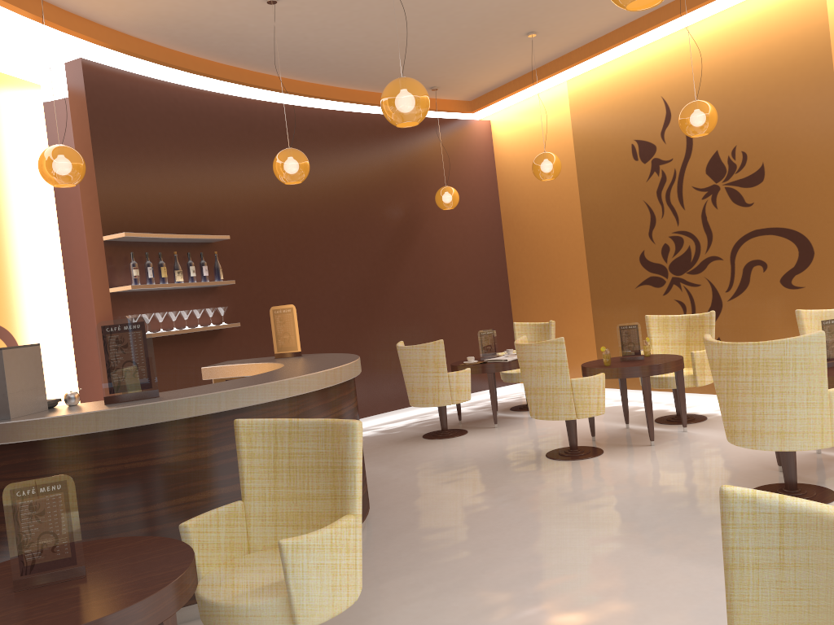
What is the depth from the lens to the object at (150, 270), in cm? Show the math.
Edge pixels: (148, 252), (150, 284)
Real size across the line of sight ≈ 28.6 cm
Size in the image = √((150 − 148)² + (284 − 252)²) = 32 px
Focal length ≈ 720 px
Distance from the camera = focal length × real size ÷ size in the image = 720 × 28.6 ÷ 32 = 643.5 cm
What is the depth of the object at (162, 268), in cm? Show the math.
Edge pixels: (161, 252), (164, 284)
Real size across the line of sight ≈ 29.0 cm
Size in the image = √((164 − 161)² + (284 − 252)²) = 32 px
Distance from the camera = focal length × real size ÷ size in the image = 720 × 29.0 ÷ 32 = 652.5 cm
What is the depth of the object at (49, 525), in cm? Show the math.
Edge pixels: (37, 478), (50, 583)
Real size across the line of sight ≈ 33.7 cm
Size in the image = √((50 − 37)² + (583 − 478)²) = 106 px
Distance from the camera = focal length × real size ÷ size in the image = 720 × 33.7 ÷ 106 = 228.9 cm
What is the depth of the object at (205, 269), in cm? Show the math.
Edge pixels: (201, 252), (203, 282)
Real size across the line of sight ≈ 28.6 cm
Size in the image = √((203 − 201)² + (282 − 252)²) = 30 px
Distance from the camera = focal length × real size ÷ size in the image = 720 × 28.6 ÷ 30 = 686.4 cm
